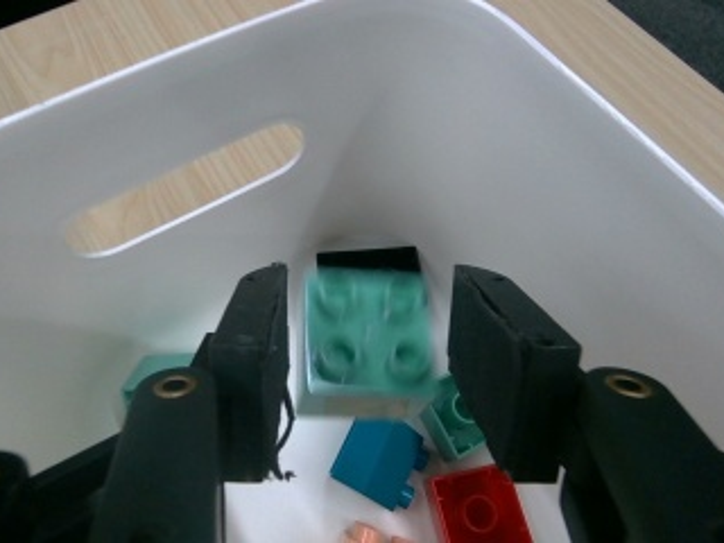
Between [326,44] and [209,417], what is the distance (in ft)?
0.371

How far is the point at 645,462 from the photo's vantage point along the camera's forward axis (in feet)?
0.184

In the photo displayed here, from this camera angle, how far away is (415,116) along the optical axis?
0.165 m

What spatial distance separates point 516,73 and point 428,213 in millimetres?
78

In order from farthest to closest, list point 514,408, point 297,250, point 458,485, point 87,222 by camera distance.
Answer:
point 87,222 → point 297,250 → point 458,485 → point 514,408

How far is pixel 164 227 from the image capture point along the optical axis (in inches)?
6.48

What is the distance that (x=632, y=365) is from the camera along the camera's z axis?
0.149 meters

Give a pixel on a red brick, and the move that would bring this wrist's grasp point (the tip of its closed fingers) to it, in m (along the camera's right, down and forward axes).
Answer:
[476, 510], offset (0.043, 0.085, 0.079)

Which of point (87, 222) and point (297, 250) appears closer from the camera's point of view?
point (297, 250)

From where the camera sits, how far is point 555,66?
12.1 cm

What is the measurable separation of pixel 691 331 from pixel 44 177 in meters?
0.167

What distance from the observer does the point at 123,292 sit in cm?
17.8

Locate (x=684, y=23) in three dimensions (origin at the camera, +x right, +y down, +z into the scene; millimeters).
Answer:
(808, -624, 1289)

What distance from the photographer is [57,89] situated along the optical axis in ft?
0.984

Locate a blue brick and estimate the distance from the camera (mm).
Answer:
(381,460), 197 mm

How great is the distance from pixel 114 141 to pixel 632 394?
0.415 ft

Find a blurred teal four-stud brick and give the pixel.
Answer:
[365, 340]

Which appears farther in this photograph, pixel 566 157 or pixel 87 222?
pixel 87 222

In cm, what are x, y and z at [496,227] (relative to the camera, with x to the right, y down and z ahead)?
(4.6, -1.5, 17.3)

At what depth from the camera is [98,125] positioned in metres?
0.118
